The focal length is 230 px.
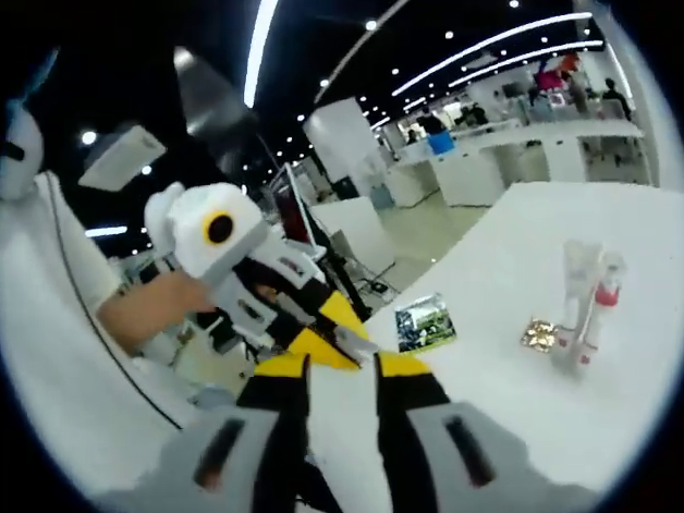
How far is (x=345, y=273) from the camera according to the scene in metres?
0.850

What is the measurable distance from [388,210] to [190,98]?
3.885 metres

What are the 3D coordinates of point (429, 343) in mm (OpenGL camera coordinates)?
(168, -168, -393)

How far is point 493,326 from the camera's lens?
34.1cm

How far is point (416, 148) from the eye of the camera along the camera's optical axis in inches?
116.16

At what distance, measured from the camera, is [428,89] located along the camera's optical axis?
4383mm

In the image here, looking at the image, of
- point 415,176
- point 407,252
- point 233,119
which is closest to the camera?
point 233,119

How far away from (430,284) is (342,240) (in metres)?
1.510

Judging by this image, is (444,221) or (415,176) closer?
(444,221)

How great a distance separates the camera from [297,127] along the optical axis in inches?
174.85

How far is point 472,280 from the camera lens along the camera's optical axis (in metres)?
0.481

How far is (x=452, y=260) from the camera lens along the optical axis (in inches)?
23.22

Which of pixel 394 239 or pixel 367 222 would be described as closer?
pixel 367 222

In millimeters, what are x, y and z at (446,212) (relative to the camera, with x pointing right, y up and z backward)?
(1380, 574, -2769)

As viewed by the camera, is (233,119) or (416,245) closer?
(233,119)

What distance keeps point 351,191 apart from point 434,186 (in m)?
1.698

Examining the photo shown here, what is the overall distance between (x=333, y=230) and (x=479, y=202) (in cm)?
183.9

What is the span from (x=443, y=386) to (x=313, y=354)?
0.281m

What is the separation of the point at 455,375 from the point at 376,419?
0.488ft

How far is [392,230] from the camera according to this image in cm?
315.4

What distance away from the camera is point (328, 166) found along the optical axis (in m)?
4.590

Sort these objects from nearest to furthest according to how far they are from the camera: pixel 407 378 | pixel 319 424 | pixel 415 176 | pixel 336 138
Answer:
pixel 407 378 → pixel 319 424 → pixel 415 176 → pixel 336 138

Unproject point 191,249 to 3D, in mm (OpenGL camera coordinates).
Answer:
(-105, 4, -134)
